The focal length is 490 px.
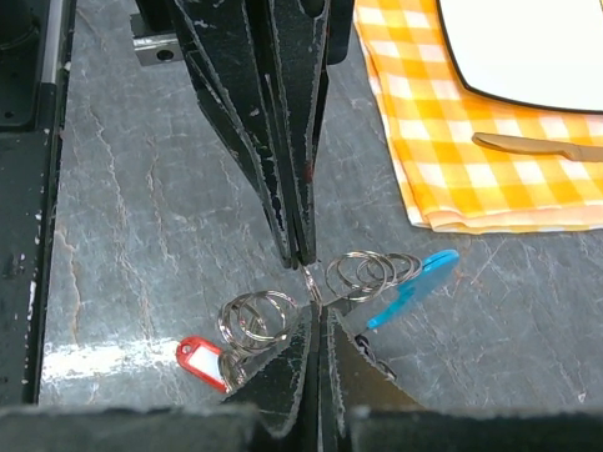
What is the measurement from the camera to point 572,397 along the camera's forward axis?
0.342m

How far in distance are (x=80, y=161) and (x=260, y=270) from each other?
0.158 m

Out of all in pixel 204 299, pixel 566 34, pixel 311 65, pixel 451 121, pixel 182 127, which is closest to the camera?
pixel 311 65

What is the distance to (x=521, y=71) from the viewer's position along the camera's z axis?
0.490m

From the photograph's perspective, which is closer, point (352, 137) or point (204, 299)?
point (204, 299)

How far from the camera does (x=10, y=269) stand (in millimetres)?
325

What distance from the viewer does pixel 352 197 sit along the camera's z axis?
1.306 ft

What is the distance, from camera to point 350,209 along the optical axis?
0.393 m

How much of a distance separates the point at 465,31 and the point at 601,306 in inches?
11.93

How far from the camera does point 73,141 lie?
0.383 meters

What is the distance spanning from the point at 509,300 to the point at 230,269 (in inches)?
8.61

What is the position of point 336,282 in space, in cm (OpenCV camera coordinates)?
(2.6, 4.2, 35.7)

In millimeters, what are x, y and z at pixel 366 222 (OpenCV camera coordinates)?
(52, -2, 388)

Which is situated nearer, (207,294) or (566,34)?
(207,294)

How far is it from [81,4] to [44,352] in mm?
317

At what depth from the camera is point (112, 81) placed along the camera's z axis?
41.8 cm

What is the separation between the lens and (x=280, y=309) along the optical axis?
33.3 centimetres
